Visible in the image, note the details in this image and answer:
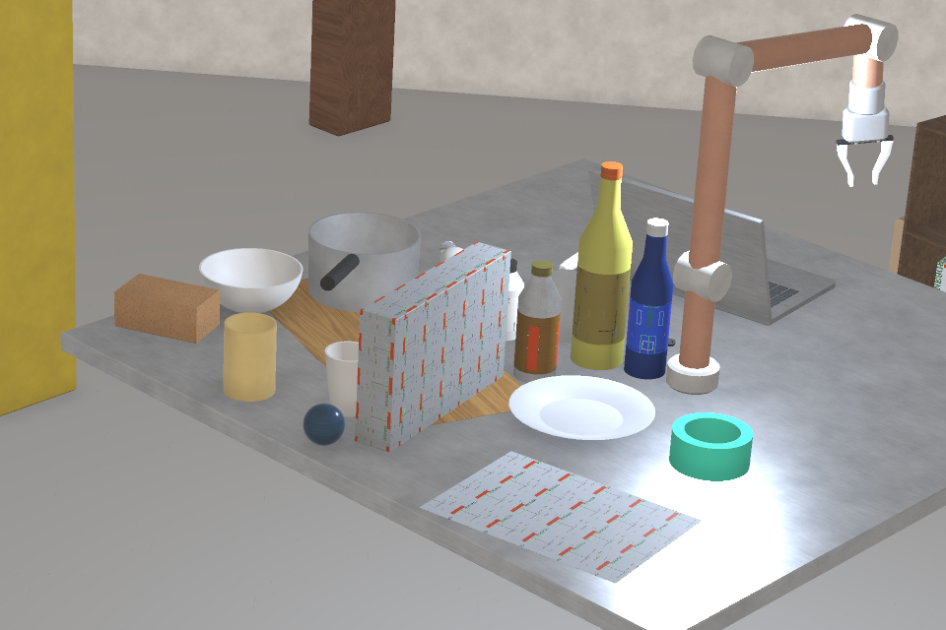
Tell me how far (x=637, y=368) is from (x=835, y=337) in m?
0.358

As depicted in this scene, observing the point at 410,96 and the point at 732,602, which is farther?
the point at 410,96

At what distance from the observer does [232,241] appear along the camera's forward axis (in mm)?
5819

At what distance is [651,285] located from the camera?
358.7 cm

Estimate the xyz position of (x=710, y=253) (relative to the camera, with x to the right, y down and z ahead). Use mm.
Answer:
(330, -85, 3531)

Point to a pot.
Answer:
[360,258]

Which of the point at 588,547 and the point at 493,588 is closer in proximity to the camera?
the point at 588,547

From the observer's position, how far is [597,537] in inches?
126.21

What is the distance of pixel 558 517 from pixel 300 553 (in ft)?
4.411

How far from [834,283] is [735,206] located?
222.7 centimetres

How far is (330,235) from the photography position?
3908mm

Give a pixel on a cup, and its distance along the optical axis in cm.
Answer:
[343, 375], 344.8 cm

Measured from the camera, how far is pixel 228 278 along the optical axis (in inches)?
151.15

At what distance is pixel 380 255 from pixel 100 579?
3.201ft

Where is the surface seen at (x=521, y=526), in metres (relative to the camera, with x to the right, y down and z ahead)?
(0.062, 0.268, 3.223)

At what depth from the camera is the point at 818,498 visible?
333.6 centimetres

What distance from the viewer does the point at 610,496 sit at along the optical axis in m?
3.309

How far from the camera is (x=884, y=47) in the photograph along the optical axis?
3686 mm

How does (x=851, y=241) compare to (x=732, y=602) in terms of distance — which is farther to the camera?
(x=851, y=241)
